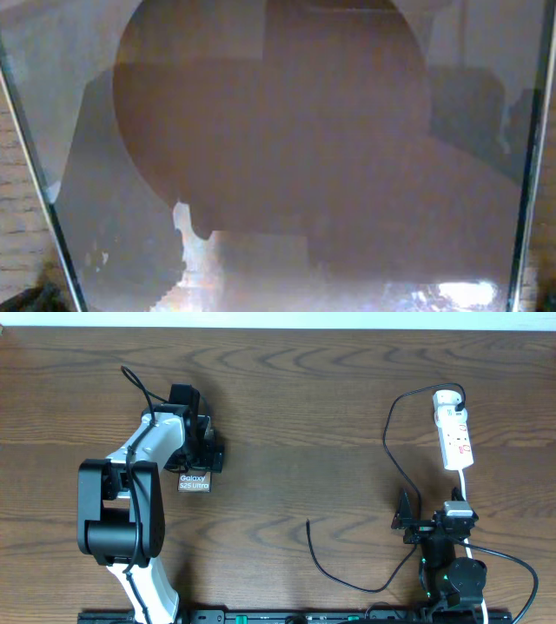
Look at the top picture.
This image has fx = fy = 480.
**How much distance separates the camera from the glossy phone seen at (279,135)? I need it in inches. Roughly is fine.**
3 in

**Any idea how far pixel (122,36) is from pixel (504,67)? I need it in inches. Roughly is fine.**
2 in

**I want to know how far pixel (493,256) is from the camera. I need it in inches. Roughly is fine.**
3 in

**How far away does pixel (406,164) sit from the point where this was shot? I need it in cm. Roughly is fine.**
7 cm

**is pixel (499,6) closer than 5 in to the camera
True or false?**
true

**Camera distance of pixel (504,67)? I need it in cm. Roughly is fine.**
6 cm

